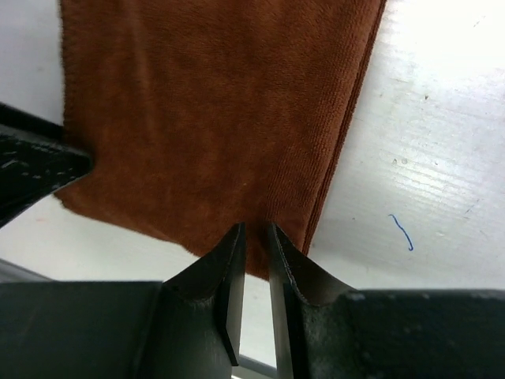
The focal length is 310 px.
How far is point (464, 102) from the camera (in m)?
0.130
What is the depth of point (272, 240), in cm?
12.3
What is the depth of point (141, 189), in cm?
17.2
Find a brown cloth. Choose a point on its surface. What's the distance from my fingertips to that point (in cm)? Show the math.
Where the fingertips would meet: pixel (255, 231), depth ≈ 14.9 cm
Brown cloth: pixel (211, 106), depth ≈ 14.5 cm
Forward = object depth − fingertip depth = 14.5 − 14.9 = -0.4 cm
Right of the fingertips ≈ -2.1 cm
Down from the fingertips ≈ -5.9 cm
Distance = √(forward² + right² + down²) = √((-0.4)² + (-2.1)² + (-5.9)²) = 6.3 cm
